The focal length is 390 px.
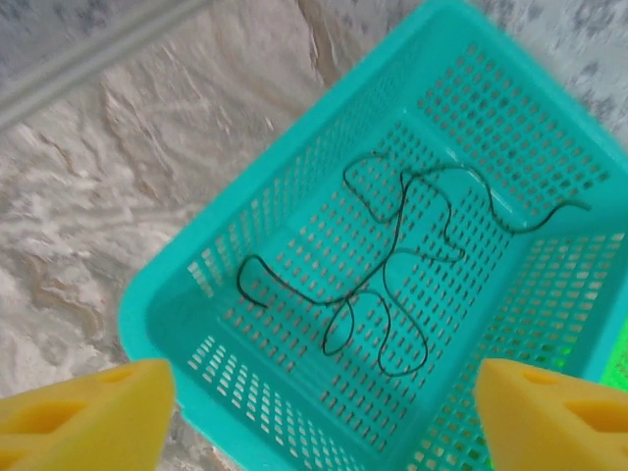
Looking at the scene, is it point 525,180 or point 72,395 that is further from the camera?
point 525,180

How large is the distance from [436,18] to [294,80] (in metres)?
0.137

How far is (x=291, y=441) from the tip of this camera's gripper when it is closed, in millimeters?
160

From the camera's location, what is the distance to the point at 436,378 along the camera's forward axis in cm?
33.2

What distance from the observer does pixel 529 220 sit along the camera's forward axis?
39.1 cm

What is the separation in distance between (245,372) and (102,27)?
33.3 centimetres

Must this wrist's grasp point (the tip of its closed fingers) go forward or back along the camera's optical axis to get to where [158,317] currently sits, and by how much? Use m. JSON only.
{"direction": "forward", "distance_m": 0.111}

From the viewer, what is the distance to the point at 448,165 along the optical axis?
1.281 feet

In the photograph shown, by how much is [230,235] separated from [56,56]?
9.57 inches

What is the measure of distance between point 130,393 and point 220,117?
30.1cm

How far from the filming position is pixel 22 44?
0.324 metres

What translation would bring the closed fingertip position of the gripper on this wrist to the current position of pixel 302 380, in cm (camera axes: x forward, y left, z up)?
(20.9, 1.4, -7.8)

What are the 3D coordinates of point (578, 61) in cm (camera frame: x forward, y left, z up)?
(30.2, -20.6, 13.9)

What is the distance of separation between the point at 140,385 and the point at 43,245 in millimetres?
257

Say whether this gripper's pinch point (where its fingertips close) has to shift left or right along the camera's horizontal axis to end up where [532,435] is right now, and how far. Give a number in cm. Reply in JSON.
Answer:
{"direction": "right", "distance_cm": 3.8}

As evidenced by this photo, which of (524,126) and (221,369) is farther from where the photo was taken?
(524,126)

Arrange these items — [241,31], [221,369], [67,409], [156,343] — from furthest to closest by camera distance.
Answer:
[241,31]
[221,369]
[156,343]
[67,409]

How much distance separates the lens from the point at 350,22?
407 millimetres

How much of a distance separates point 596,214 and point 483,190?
9.9 cm

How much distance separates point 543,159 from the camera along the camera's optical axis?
0.348 m

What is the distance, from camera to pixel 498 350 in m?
0.319

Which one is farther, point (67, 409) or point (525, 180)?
point (525, 180)

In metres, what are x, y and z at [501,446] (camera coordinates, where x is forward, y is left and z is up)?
(0.083, -0.040, -0.046)

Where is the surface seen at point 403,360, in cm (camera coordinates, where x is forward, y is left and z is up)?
(32.9, -7.3, -10.7)

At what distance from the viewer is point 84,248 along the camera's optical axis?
284 millimetres

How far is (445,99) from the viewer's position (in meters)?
0.362

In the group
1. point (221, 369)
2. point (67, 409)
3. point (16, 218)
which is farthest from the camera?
point (16, 218)
